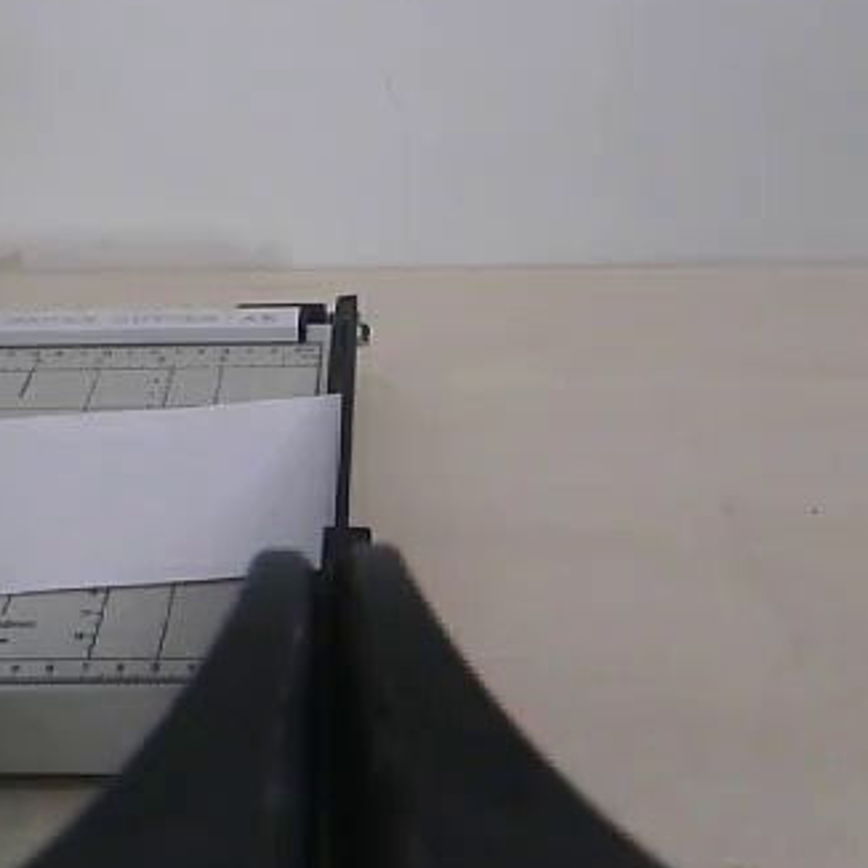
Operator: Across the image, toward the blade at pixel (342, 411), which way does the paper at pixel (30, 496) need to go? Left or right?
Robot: right
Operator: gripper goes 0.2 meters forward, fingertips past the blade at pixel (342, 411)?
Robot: No.
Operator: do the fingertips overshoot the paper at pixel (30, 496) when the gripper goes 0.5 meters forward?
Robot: Yes.
